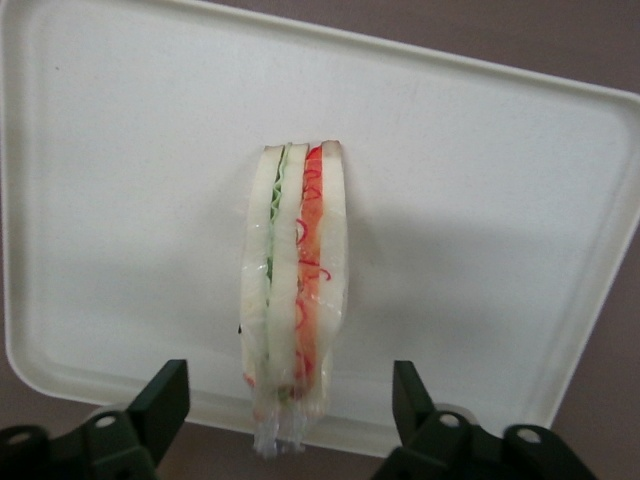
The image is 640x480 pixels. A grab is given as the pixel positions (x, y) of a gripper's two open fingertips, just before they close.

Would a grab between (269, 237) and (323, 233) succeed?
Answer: No

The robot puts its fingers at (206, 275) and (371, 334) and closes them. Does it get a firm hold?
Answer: Yes

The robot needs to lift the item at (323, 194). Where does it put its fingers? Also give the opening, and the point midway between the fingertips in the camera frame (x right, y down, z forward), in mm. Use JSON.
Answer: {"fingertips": [[228, 295], [368, 292]], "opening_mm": 70, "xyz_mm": [-12, 24, 193]}

